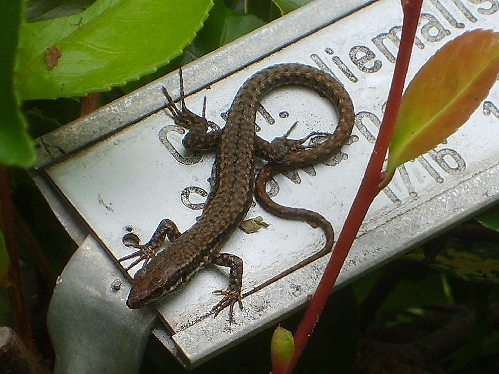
The range from the camera to the brown lizard seen at (234, 185) is 19.9 cm.
